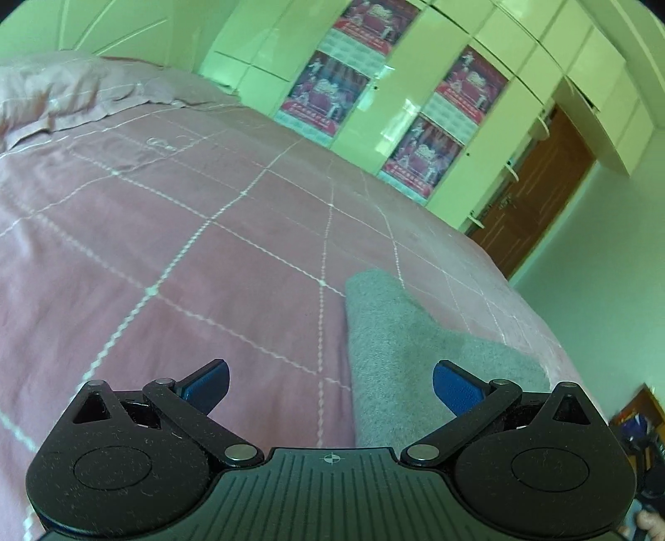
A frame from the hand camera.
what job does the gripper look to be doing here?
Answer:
Probably picking up or folding a cloth.
Give the 3D distance separating point (306, 96) and the pink bedspread at pixel (166, 233). No need to be exact. Answer in a sentence.
Answer:
Point (306, 96) and the pink bedspread at pixel (166, 233) are 1.8 m apart.
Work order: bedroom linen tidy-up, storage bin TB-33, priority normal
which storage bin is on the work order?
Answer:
TB-33
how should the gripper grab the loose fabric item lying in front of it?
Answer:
Pinch a raised fold gently and lift slowly so it doesn't snag the cover underneath.
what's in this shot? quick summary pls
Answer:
A black gripper is held over a bed with a pink bedspread and a folded grey-green cloth, with glossy pale green cupboards and a brown door behind.
Taking 0.15 m as the threshold, is the pink bedspread at pixel (166, 233) beyond it from the camera? Answer yes or no.
Answer:
yes
